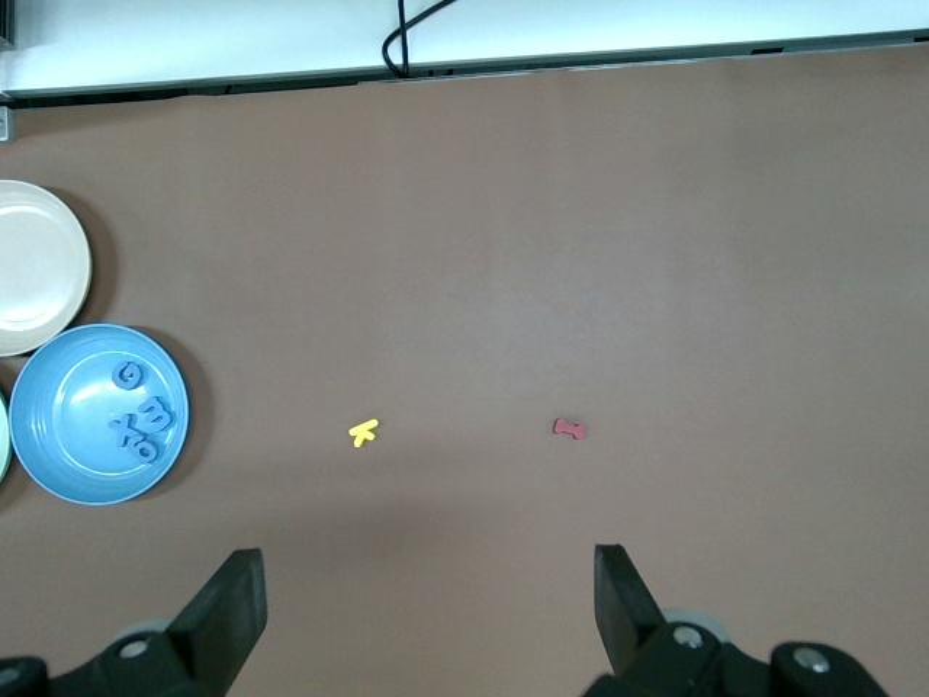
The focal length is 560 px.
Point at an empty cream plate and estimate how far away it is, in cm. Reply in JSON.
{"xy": [29, 269], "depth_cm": 63.9}
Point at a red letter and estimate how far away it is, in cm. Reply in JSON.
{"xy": [569, 427], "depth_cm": 62.1}
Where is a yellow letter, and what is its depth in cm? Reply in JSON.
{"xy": [365, 430], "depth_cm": 62.1}
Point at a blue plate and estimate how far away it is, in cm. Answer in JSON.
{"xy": [57, 437], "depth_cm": 62.8}
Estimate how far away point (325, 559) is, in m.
0.623
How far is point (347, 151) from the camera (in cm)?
64.3
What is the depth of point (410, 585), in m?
0.621
